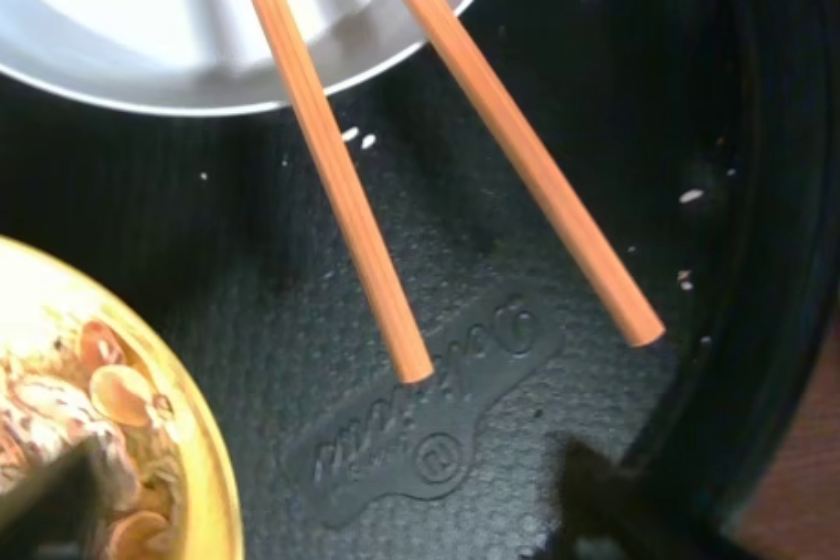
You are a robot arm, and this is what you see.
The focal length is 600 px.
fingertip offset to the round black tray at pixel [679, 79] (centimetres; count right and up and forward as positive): [+10.7, +4.1, +11.6]
